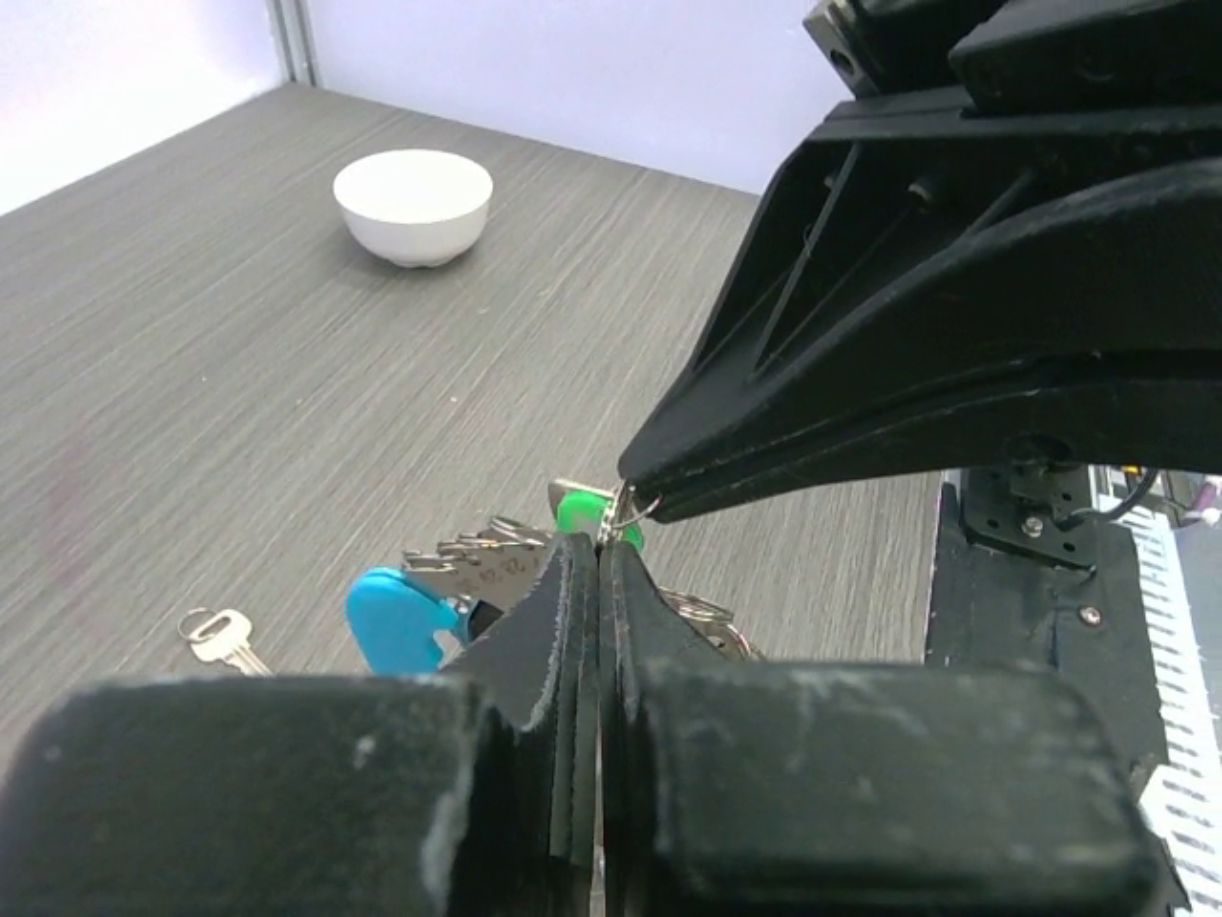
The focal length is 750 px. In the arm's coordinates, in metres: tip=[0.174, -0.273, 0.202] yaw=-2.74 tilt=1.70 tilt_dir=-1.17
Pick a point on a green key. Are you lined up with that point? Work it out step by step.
Green key: pixel (579, 514)
Spot straight below the gripper: (577, 876)
Gap right in the image ~ -0.003 m
Gap up in the image ~ 0.022 m
Image right, in the arm's axes = (cos(yaw), sin(yaw)) = (cos(-2.74), sin(-2.74)) = (-0.920, -0.391)
Image up, in the arm's axes = (-sin(yaw), cos(yaw)) = (0.391, -0.920)
Move = gap right * image right + gap up * image up = -0.003 * (-0.920, -0.391) + 0.022 * (0.391, -0.920) = (0.011, -0.019) m
Target = tip + move = (0.174, -0.273) + (0.011, -0.019) = (0.185, -0.292) m
Distance to move = sqrt(0.011**2 + (-0.019)**2) = 0.022 m
Lined up (within 0.02 m)? 0.022 >= 0.02, so no
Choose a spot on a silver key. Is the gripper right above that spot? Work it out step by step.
Silver key: pixel (222, 639)
Spot straight below the gripper: (577, 876)
Gap right in the image ~ -0.159 m
Gap up in the image ~ 0.094 m
Image right, in the arm's axes = (cos(yaw), sin(yaw)) = (cos(-2.74), sin(-2.74)) = (-0.920, -0.391)
Image up, in the arm's axes = (-sin(yaw), cos(yaw)) = (0.391, -0.920)
Move = gap right * image right + gap up * image up = -0.159 * (-0.920, -0.391) + 0.094 * (0.391, -0.920) = (0.183, -0.024) m
Target = tip + move = (0.174, -0.273) + (0.183, -0.024) = (0.357, -0.297) m
Distance to move = sqrt(0.183**2 + (-0.024)**2) = 0.185 m
Lined up (within 0.02 m)? 0.185 >= 0.02, so no
